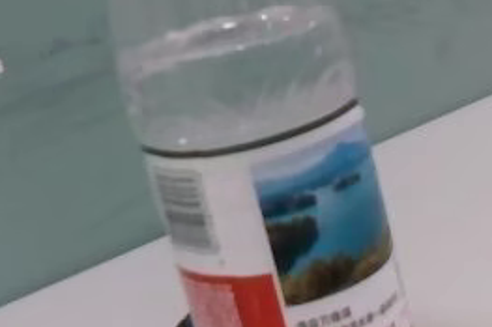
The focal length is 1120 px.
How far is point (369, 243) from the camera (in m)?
0.30
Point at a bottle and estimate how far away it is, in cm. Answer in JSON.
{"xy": [234, 60], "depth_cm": 28.7}
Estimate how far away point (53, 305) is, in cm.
57.8
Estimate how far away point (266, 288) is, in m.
0.30
